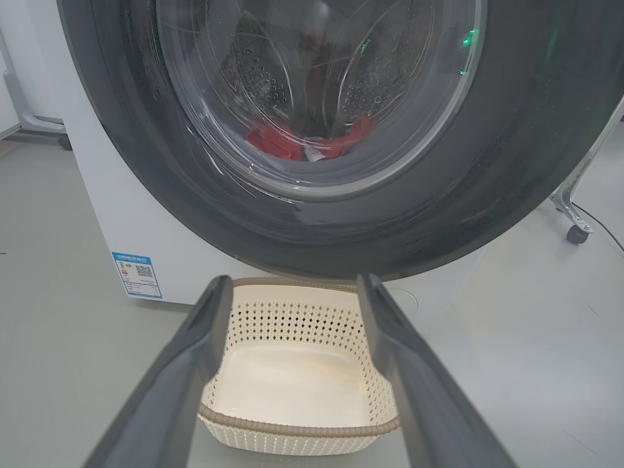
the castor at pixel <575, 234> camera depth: 0.931 m
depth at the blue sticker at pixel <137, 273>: 0.485 m
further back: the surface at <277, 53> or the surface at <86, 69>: the surface at <277, 53>
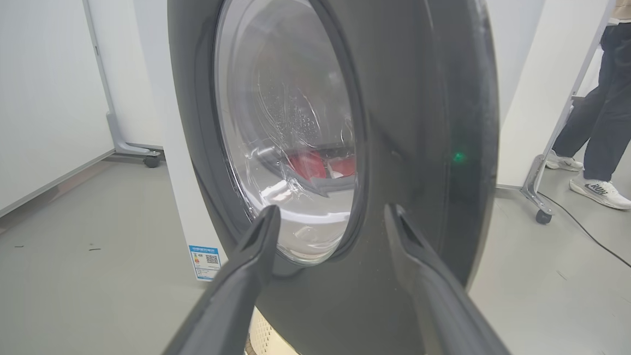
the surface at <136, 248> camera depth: 0.652 m
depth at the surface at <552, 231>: 0.902 m
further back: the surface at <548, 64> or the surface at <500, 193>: the surface at <500, 193>
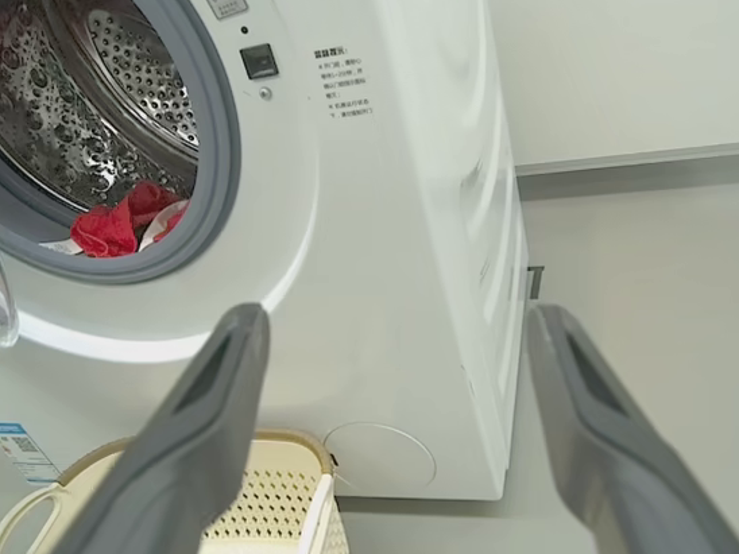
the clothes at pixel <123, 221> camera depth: 0.615 m
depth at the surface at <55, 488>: 0.610 m
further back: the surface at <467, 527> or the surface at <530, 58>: the surface at <530, 58>
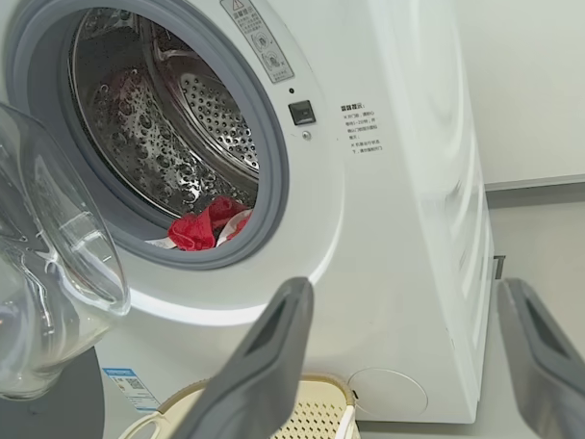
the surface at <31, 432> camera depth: 0.351 m
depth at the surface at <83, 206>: 0.469 m
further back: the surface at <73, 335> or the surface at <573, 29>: the surface at <573, 29>
